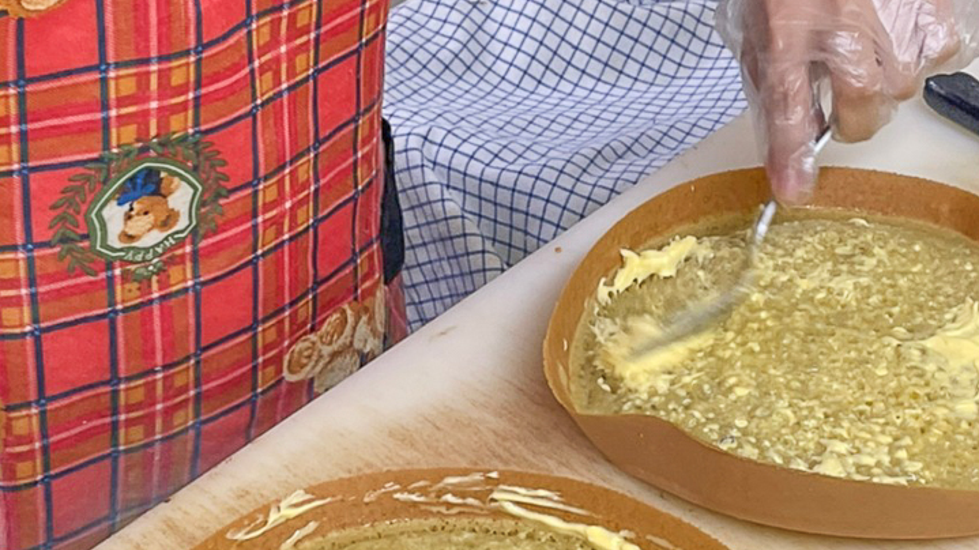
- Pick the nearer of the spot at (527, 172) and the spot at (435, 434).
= spot at (435, 434)
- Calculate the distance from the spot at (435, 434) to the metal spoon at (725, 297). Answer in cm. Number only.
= 16.0
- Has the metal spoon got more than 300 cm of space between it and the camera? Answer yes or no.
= No
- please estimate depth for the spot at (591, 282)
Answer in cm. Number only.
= 114.1
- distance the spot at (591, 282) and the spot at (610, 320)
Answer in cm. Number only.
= 2.3
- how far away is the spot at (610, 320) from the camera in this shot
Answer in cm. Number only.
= 113.3
